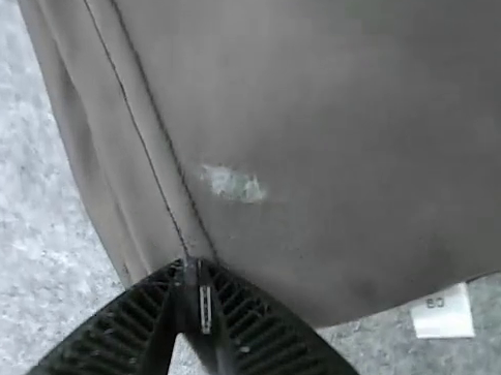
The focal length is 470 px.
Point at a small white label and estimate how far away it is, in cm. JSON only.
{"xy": [440, 309], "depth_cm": 14.6}
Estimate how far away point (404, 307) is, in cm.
14.5
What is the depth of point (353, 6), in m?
0.123
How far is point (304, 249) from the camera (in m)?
0.135
